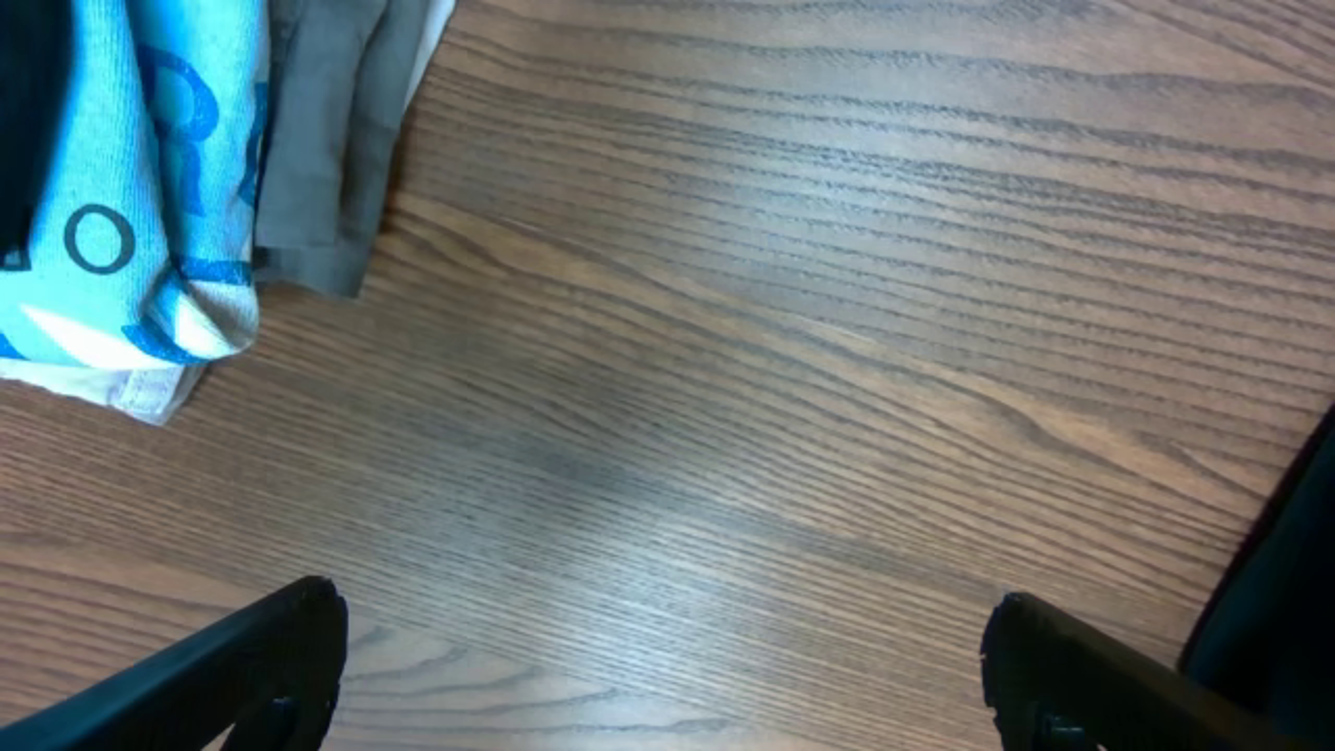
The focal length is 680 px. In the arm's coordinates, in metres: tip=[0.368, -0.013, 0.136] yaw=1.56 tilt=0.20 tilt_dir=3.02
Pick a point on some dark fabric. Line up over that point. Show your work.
Dark fabric: pixel (1258, 656)
Spot straight below the gripper: (659, 370)
Offset right in the image ≈ 0.233 m
Offset up in the image ≈ -0.111 m
Image right, in the arm's axes = (cos(yaw), sin(yaw)) = (cos(1.56), sin(1.56)) = (0.011, 1.000)
Image up, in the arm's axes = (-sin(yaw), cos(yaw)) = (-1.000, 0.011)
Move = offset right × image right + offset up × image up = 0.233 × (0.011, 1.000) + (-0.111) × (-1.000, 0.011) = (0.114, 0.232) m
Goal = tip + move = (0.368, -0.013) + (0.114, 0.232) = (0.482, 0.219) m
Length of the move = √(0.114² + 0.232²) = 0.258 m
Lined up before moving (within 0.02 m)? 0.258 ≥ 0.02, so no
